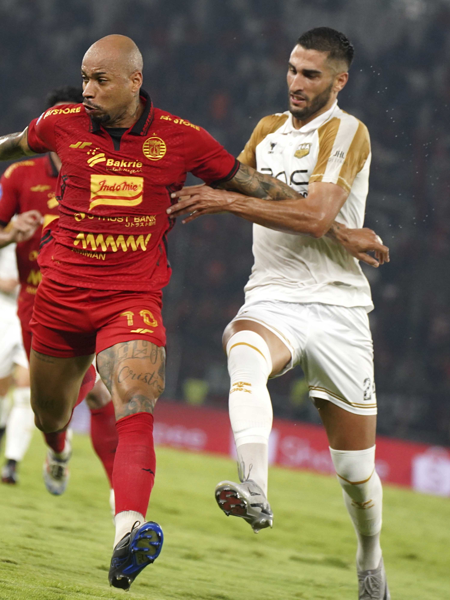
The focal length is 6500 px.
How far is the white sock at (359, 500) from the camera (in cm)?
2010.0
